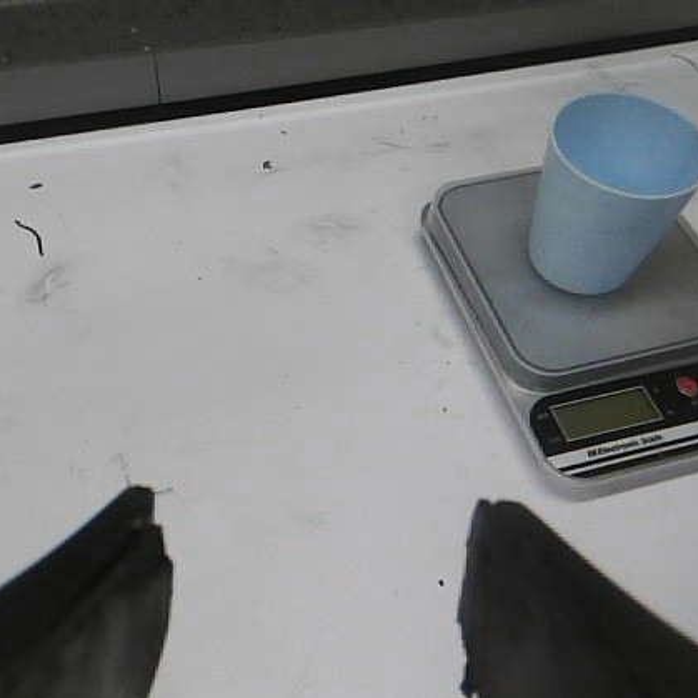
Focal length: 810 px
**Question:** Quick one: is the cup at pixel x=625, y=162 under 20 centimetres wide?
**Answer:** yes

